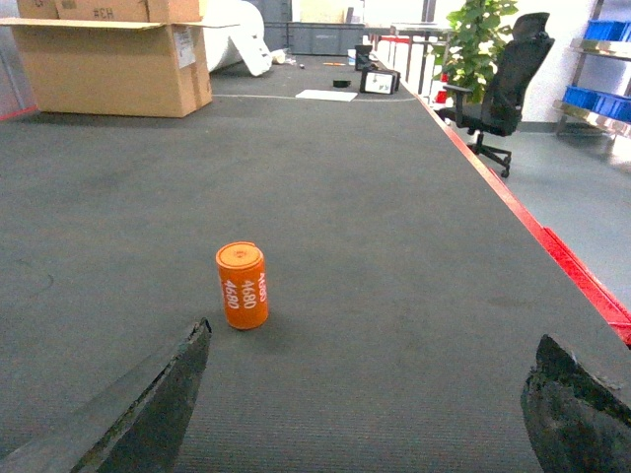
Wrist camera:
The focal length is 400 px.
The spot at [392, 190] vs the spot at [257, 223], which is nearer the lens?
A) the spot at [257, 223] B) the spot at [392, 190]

A)

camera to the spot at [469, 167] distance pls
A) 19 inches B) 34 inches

B)

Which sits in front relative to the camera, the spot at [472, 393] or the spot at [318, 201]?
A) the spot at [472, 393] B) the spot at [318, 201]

A)

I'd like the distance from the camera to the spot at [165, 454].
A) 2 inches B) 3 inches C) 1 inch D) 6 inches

B)

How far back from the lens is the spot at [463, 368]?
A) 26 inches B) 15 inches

B)

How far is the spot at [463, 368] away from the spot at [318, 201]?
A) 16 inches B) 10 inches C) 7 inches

A)

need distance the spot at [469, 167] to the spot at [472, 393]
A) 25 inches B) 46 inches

A)

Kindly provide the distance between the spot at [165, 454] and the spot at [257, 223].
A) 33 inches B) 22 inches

B)

